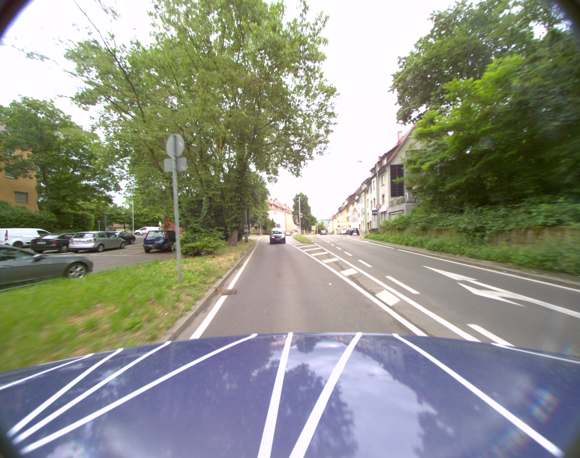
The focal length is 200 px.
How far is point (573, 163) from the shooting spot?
6.92 meters

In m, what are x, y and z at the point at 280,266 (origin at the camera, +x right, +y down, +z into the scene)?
(-0.48, 1.54, 8.98)

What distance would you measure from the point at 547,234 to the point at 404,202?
18518 mm

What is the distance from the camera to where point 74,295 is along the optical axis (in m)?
4.71

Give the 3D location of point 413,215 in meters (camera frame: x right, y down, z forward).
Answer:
(10.78, -1.40, 18.00)

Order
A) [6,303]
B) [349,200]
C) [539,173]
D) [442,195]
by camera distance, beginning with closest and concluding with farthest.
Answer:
[6,303], [539,173], [442,195], [349,200]

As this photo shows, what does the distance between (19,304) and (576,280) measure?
12772 millimetres

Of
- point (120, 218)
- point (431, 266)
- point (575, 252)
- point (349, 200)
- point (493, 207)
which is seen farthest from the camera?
point (349, 200)

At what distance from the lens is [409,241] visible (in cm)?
1365

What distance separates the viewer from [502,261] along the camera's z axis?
7144 millimetres

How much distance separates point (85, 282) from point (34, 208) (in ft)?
110

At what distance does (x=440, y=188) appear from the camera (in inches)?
636

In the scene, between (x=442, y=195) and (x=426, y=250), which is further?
(x=442, y=195)

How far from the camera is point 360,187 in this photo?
69.9 metres

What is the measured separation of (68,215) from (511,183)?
139 ft

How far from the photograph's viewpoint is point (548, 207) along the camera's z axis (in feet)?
26.7

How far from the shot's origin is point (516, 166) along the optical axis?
10473 millimetres

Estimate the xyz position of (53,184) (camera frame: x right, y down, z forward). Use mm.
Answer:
(-28688, -5662, 24577)

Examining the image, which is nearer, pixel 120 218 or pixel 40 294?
pixel 40 294

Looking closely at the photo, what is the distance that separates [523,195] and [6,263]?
19159 mm

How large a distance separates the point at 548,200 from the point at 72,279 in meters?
18.0

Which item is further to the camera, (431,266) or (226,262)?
(226,262)

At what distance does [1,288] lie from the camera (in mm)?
5131
